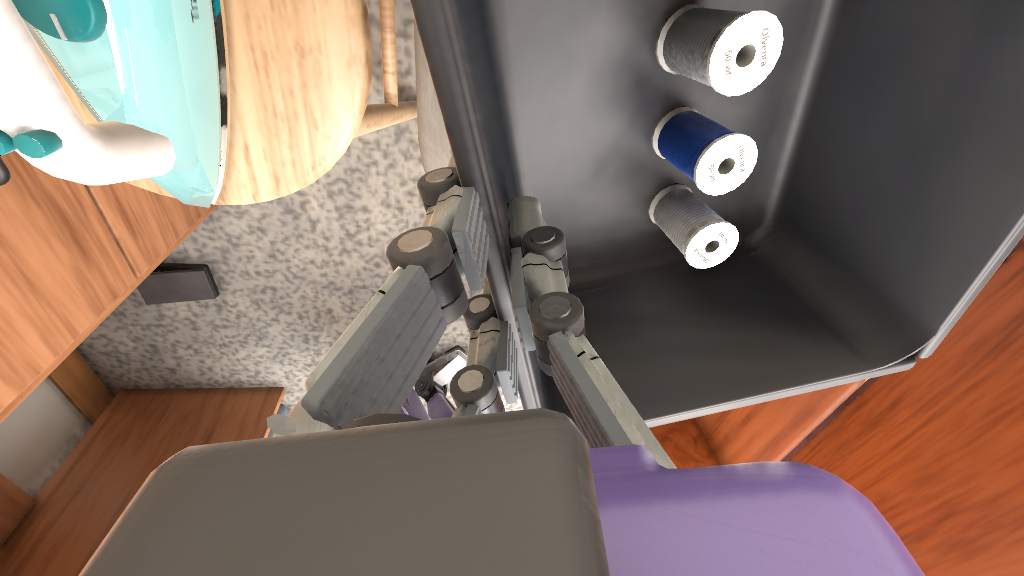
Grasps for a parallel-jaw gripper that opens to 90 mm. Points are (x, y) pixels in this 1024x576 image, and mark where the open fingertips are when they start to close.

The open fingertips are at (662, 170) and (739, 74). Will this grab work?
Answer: No

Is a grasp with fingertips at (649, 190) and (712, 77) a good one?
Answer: No

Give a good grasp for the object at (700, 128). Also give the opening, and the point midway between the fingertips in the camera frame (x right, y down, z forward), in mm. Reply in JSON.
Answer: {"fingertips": [[661, 185], [730, 97]], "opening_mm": 50, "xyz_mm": [95, -75, 203]}

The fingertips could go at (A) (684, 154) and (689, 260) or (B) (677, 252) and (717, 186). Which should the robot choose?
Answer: B

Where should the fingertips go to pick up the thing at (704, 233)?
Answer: [[652, 247], [721, 186]]

